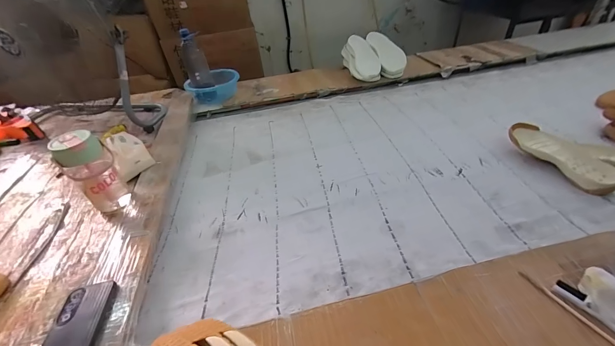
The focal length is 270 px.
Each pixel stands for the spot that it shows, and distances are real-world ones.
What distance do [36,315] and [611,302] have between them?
907 mm

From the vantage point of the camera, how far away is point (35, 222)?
2.134 ft

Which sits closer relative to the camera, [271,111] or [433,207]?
[433,207]

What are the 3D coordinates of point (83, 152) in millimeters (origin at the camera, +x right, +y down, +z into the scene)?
(-469, -44, 576)

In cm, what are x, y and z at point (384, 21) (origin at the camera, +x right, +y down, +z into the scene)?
(67.7, -133.1, 241.0)

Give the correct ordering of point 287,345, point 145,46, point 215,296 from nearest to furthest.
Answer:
point 287,345 → point 215,296 → point 145,46

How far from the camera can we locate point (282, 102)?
1129mm

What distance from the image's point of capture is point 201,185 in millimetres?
771

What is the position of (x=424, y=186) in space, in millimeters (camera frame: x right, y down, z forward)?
(296, 33, 697)

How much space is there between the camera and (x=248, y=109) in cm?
111.4

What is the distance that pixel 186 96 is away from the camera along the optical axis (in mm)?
1202

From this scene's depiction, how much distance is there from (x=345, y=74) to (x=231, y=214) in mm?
900

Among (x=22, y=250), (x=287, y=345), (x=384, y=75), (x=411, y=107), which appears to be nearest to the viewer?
(x=287, y=345)

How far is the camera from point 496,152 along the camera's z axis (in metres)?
0.766

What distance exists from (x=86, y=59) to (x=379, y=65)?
5.902ft

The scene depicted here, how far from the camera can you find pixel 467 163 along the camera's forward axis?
2.475 ft

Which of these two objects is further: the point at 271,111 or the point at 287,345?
the point at 271,111

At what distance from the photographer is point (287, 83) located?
123.0 centimetres

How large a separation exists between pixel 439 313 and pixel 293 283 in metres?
0.249

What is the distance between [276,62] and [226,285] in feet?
7.333

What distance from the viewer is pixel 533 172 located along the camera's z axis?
685mm

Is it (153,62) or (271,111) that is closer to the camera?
(271,111)

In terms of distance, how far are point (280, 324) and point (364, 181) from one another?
1.345ft
